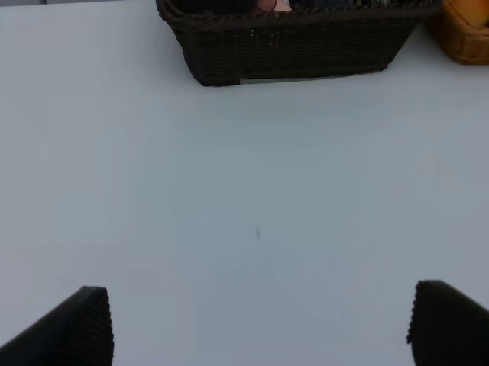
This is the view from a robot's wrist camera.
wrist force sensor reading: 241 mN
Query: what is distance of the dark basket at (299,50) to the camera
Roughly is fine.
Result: 0.47 m.
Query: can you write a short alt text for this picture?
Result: a gripper's dark fingers over a pale, mostly empty surface with woven baskets at the far edge.
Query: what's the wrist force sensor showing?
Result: 241 mN
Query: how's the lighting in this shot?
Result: a bit dim and bluish
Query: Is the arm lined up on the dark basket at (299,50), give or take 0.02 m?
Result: No.
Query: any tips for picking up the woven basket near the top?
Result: grip it gently by the rim
